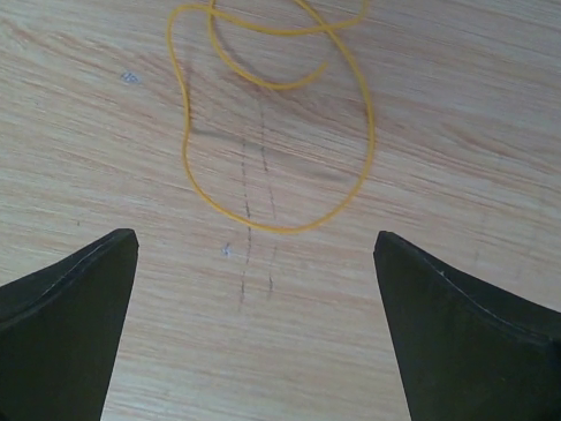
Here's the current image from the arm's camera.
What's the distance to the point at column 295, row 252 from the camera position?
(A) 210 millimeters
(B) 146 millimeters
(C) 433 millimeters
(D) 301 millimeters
A
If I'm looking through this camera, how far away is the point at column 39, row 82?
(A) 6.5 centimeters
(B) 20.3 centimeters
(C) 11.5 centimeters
B
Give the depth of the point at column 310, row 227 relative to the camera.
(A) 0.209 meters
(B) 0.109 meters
A
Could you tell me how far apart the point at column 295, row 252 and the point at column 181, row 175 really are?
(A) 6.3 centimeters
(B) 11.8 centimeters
A
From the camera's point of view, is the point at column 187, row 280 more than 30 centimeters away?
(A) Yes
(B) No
B
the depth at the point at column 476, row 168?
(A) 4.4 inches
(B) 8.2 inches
B
